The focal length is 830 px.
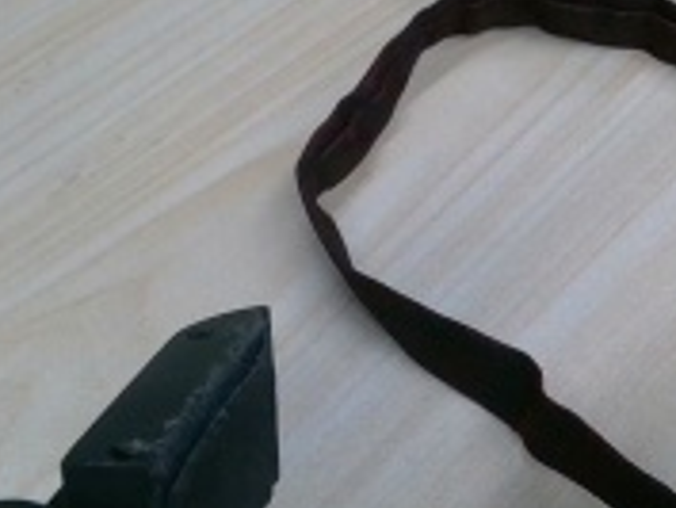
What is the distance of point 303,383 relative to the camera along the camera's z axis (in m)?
0.16

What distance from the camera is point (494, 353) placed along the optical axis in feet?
0.50

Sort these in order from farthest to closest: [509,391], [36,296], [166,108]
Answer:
[166,108]
[36,296]
[509,391]

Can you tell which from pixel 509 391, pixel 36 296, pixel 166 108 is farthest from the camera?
pixel 166 108

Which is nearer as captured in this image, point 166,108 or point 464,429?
point 464,429

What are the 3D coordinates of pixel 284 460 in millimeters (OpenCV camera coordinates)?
(-9, 38, 153)

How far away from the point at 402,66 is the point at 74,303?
8.8 cm

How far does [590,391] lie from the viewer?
15.0 cm

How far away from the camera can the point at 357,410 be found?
0.16 meters

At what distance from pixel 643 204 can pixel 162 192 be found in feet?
0.34

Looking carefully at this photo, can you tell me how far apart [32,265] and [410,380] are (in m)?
0.08

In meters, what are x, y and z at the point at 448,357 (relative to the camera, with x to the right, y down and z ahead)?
(0.021, 0.020, 0.155)

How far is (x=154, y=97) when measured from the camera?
20.3cm

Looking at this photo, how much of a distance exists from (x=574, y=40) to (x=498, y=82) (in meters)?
0.02

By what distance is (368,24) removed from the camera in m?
0.21

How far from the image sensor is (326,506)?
0.482 feet

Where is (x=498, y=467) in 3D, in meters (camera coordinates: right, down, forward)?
(0.029, 0.039, 0.146)

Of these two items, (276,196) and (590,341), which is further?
(276,196)

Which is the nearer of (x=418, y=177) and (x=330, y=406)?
(x=330, y=406)

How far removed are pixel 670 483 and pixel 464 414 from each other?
1.55 inches

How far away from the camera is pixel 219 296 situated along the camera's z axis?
17.3 cm

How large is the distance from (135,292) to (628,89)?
11.7 cm

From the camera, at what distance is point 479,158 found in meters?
0.18
